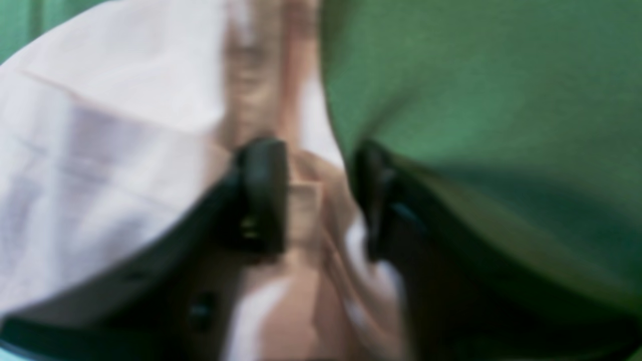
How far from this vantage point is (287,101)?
10.8cm

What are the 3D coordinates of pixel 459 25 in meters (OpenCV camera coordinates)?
(0.058, -0.065, 0.114)

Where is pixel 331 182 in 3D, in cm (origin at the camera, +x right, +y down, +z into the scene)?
(0.4, 0.1, 10.5)

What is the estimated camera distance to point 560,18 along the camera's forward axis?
110 millimetres

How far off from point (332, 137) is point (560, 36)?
10.2cm

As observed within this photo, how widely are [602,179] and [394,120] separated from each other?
83 millimetres

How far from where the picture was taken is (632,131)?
4.12 inches

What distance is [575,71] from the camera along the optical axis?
0.108 metres

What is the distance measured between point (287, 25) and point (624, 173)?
0.144m

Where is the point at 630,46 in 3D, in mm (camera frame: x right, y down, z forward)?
(121, -53, 105)

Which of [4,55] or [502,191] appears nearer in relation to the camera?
[502,191]

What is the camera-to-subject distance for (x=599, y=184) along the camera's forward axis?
0.106 metres

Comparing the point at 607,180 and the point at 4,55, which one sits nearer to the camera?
the point at 607,180

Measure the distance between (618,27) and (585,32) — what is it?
1.2 centimetres

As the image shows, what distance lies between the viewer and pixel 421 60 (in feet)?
0.377

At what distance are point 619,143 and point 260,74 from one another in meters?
0.143

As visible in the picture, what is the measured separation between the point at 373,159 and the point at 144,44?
10.9 cm

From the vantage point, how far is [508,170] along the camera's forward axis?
0.110 m

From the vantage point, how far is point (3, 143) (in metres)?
0.116

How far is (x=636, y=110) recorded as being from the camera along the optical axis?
0.104 metres
